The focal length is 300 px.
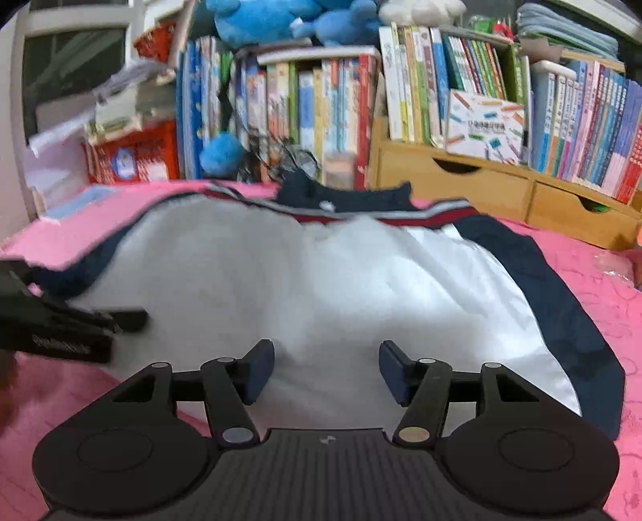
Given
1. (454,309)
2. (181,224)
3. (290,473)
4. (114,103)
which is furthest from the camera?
(114,103)

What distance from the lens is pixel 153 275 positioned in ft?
0.694

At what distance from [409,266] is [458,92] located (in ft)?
0.986

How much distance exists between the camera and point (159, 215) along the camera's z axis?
0.262 m

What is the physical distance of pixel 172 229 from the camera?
0.249 m

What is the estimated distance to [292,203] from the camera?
14.06 inches

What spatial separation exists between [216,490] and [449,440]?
0.045 m

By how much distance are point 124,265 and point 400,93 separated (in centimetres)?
45.4

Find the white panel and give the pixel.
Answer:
(321, 289)

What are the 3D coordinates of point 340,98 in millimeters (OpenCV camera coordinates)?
(22, -285, 423)

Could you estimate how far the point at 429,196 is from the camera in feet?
1.364

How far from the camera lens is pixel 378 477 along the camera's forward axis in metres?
0.044

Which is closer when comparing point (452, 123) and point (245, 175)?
point (452, 123)

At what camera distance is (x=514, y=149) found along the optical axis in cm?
34.4

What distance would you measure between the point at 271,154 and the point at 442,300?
0.420 m

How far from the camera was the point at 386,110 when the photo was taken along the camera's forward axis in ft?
1.455

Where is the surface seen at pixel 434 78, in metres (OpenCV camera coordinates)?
(0.171, -0.316, 0.383)

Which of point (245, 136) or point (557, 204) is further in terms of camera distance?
point (245, 136)
